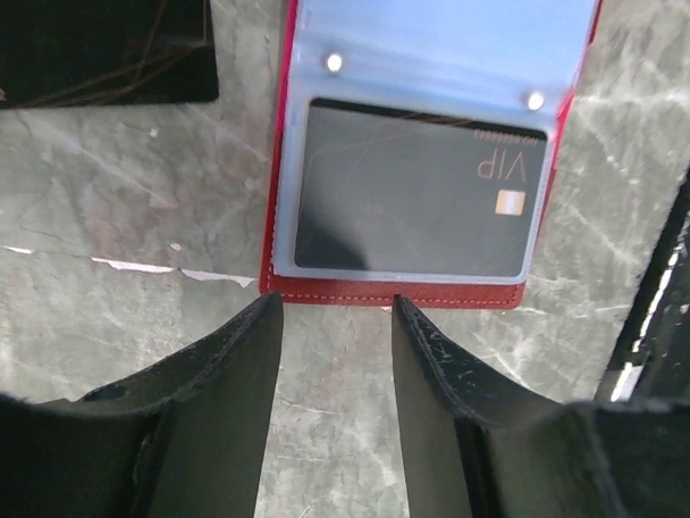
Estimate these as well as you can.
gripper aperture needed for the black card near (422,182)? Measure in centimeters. 5.4
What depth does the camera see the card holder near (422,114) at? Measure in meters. 0.158
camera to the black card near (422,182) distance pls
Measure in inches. 6.4
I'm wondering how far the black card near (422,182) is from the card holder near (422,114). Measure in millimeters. 22
